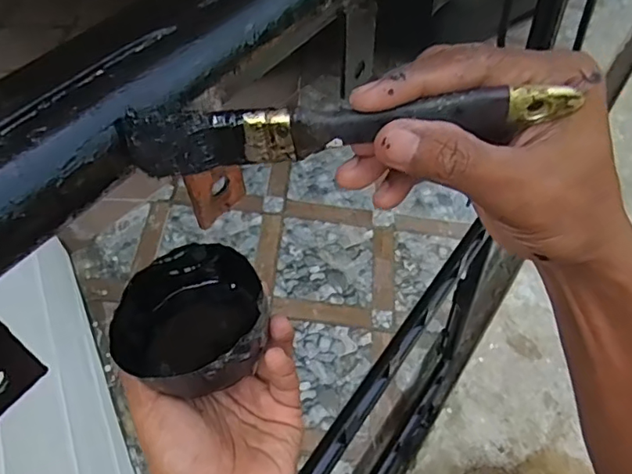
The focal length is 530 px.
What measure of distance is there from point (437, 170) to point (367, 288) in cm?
149.8

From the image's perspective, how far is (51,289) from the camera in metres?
1.251

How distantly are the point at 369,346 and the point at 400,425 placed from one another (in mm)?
233

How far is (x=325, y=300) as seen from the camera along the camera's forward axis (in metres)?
1.643

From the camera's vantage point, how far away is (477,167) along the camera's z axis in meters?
0.197

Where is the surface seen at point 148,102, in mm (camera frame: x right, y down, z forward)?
(-70, -56, 223)

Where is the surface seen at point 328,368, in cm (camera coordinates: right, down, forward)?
(3.7, 37.9, 153.1)

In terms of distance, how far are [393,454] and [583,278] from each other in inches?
52.91

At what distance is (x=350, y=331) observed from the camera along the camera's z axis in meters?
1.597

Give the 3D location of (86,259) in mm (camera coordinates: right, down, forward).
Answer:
(-707, 69, 1638)

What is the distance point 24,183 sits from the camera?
19.1cm

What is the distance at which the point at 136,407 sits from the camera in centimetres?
29.2

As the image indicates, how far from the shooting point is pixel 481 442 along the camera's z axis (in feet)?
4.697

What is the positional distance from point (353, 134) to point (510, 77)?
6.2 centimetres

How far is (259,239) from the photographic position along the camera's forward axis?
1.732 m

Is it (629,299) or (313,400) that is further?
(313,400)

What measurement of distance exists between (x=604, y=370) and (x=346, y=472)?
4.125ft

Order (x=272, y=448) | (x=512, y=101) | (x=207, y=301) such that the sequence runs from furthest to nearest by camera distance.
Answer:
(x=207, y=301) → (x=272, y=448) → (x=512, y=101)

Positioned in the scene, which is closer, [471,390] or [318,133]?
[318,133]

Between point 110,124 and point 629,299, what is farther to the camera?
point 629,299

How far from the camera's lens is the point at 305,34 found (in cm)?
29.1

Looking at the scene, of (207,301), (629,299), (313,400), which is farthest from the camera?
(313,400)

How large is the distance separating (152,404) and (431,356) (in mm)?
1404
